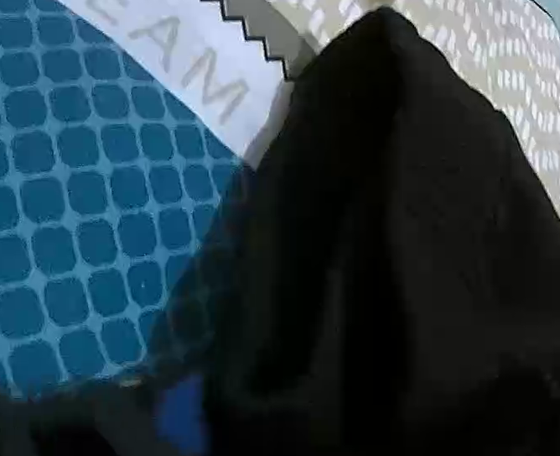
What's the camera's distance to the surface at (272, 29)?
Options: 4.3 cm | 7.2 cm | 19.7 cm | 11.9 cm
19.7 cm
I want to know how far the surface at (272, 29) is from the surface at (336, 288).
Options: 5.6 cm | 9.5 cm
9.5 cm
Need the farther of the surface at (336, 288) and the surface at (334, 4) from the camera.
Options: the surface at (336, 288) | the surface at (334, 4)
the surface at (334, 4)
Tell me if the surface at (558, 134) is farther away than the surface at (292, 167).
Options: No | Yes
Yes
